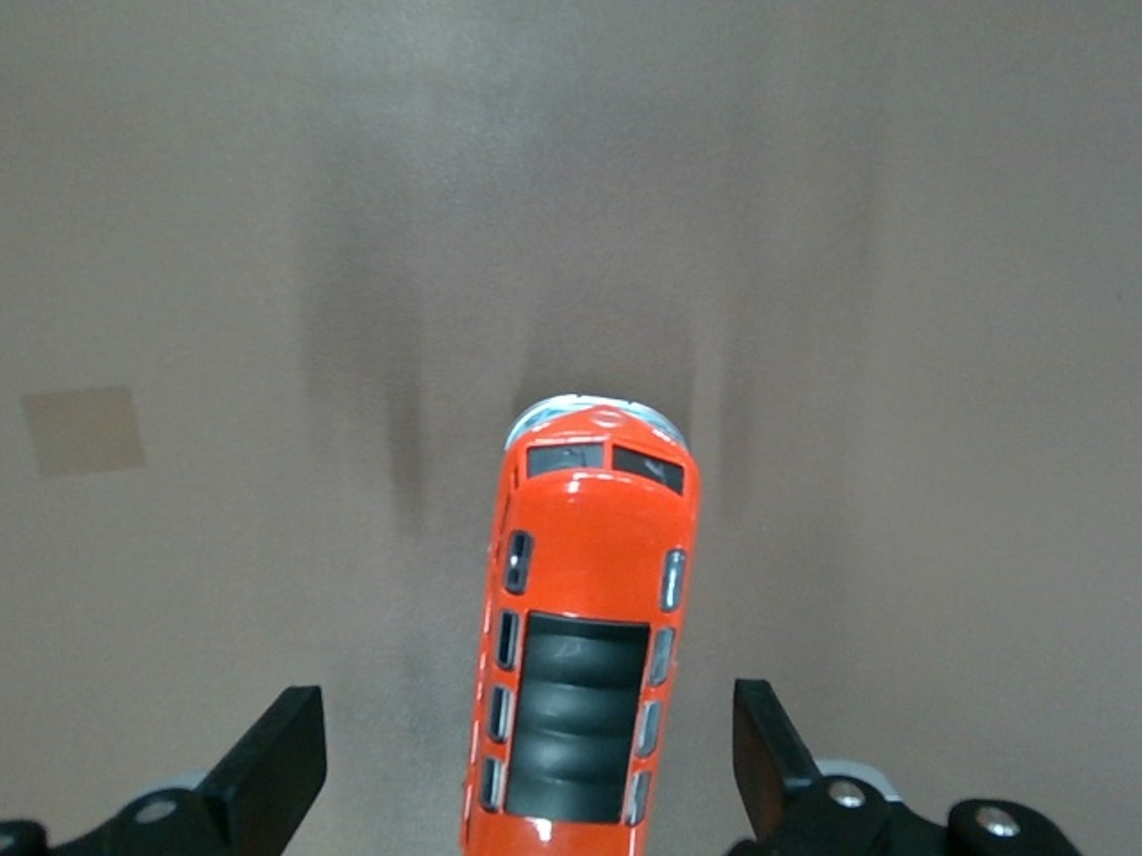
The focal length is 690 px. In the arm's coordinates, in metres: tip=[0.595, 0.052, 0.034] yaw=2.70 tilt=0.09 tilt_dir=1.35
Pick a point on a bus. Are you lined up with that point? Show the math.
Bus: pixel (580, 650)
Going straight down, the gripper lands at: (533, 697)
Gap right in the picture ≈ 0.011 m
Gap up in the picture ≈ 0.016 m
Picture right, in the arm's axes = (cos(yaw), sin(yaw)) = (cos(2.70), sin(2.70)) = (-0.904, 0.427)
Picture up, in the arm's axes = (-sin(yaw), cos(yaw)) = (-0.427, -0.904)
Move = gap right × picture right + gap up × picture up = 0.011 × (-0.904, 0.427) + 0.016 × (-0.427, -0.904) = (-0.017, -0.010) m
Target = tip + move = (0.595, 0.052) + (-0.017, -0.010) = (0.578, 0.042) m
Length of the move = √((-0.017)² + (-0.010)²) = 0.01972 m
Lined up (within 0.02 m)? 0.01972 < 0.02, so yes
